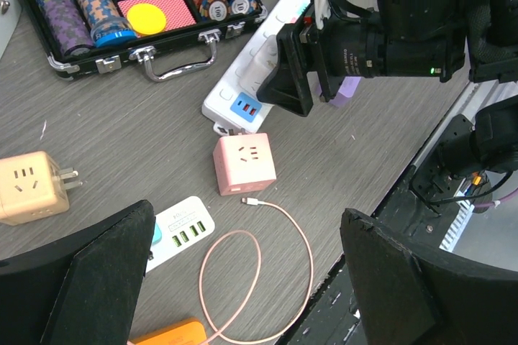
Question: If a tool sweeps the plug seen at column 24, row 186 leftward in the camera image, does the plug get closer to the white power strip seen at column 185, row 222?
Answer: no

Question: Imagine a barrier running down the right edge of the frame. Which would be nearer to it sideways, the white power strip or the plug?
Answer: the white power strip

